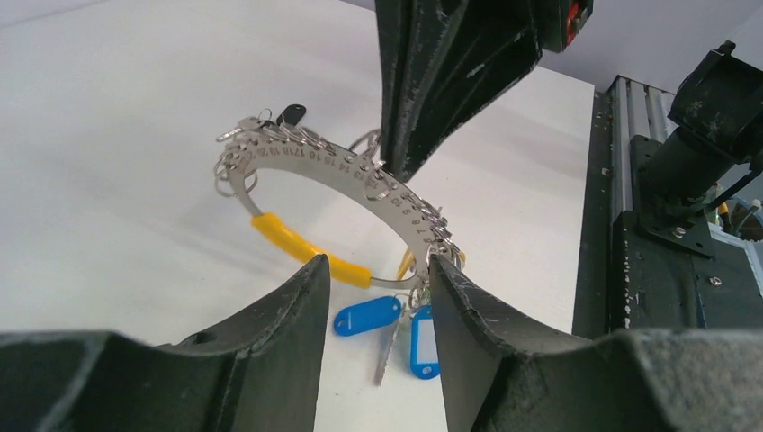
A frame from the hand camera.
lateral correction for the blue tag at (372, 314) = Left by 6 mm.
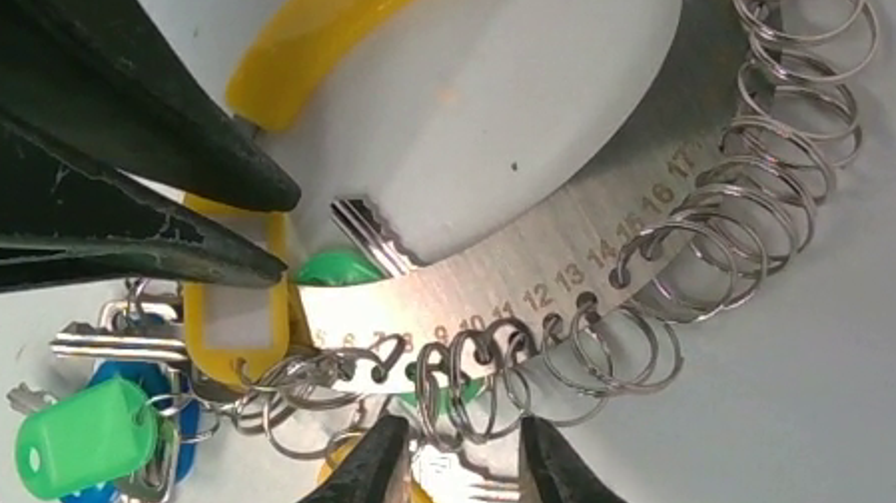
lateral correction for the green key at (86, 438) = Left by 87 mm.
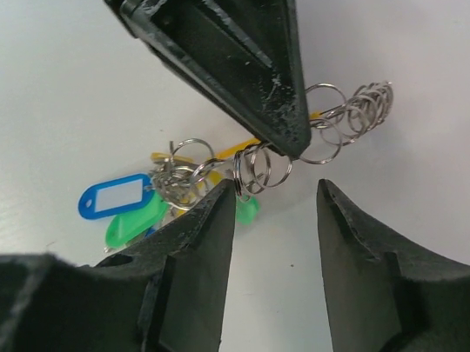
lateral correction for the blue plastic tag at (118, 195) = Left by 97 mm.
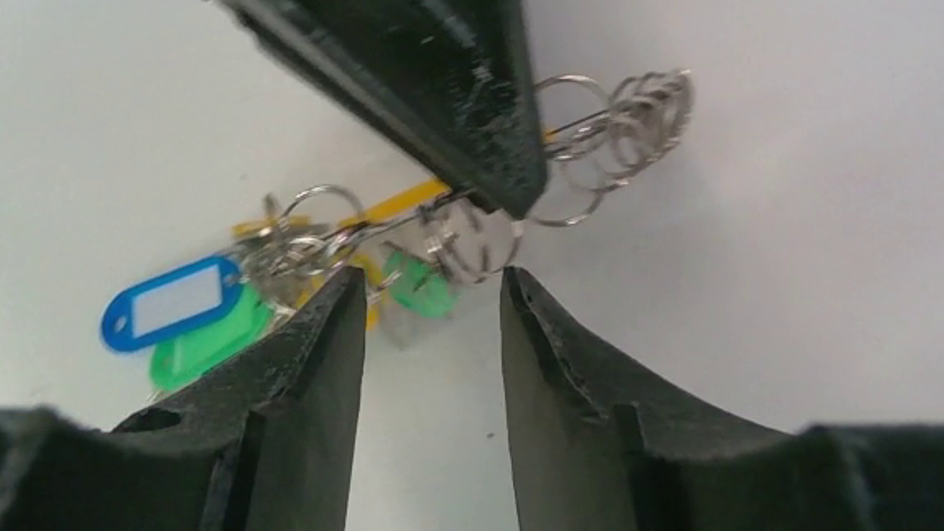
lateral correction for the green tag at (194, 350) = Left by 76 mm.
